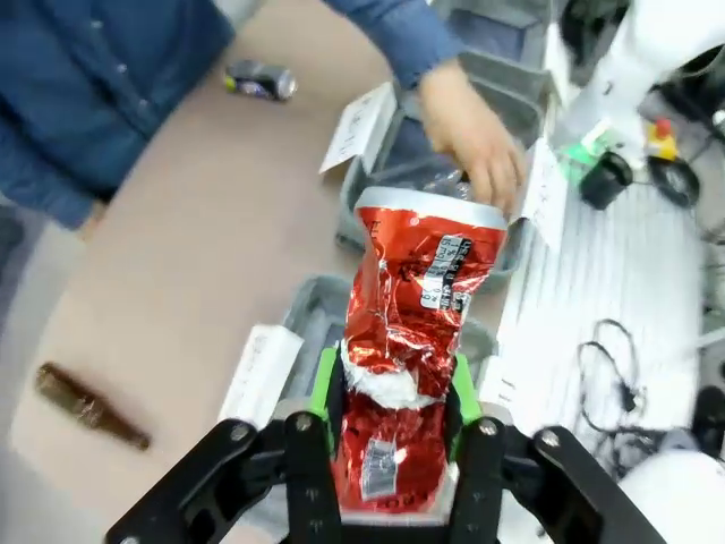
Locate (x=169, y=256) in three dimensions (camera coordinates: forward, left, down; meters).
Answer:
(0.533, 0.270, -0.030)

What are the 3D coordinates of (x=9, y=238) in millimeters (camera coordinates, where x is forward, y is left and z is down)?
(1494, 1757, -196)

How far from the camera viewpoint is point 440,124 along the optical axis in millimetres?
410

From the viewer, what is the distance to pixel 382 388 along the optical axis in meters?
0.138

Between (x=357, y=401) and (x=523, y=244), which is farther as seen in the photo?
(x=523, y=244)

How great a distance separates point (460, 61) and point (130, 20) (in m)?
0.493

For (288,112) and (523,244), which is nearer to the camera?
(523,244)

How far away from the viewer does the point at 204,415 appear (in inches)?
18.41

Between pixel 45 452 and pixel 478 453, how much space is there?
631 millimetres

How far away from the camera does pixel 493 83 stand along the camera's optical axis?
0.564 m

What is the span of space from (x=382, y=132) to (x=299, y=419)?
0.462m

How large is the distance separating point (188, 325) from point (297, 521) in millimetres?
475

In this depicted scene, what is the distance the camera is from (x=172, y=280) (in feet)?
1.713

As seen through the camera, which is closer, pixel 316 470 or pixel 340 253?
pixel 316 470

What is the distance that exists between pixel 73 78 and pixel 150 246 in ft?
0.900

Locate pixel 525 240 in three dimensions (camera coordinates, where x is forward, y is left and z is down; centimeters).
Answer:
(45.8, -19.2, -4.4)

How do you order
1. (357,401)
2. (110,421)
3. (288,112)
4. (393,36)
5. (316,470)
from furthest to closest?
(288,112)
(110,421)
(393,36)
(357,401)
(316,470)

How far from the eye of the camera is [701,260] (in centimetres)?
71.5

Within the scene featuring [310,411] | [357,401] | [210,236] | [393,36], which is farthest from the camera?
[210,236]

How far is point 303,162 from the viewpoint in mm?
584

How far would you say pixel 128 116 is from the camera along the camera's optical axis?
0.543 metres

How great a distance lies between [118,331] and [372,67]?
58.6 cm

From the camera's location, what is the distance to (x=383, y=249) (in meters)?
0.127
